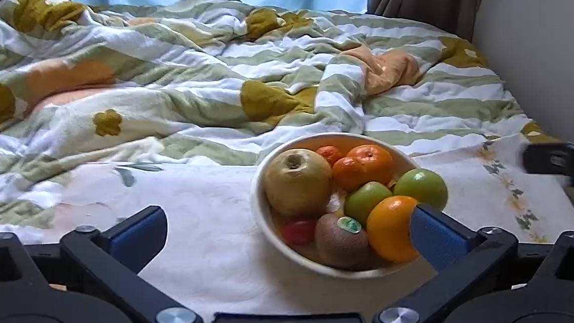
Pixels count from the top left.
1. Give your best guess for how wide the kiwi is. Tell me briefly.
2 inches
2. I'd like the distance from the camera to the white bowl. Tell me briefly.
14 inches.
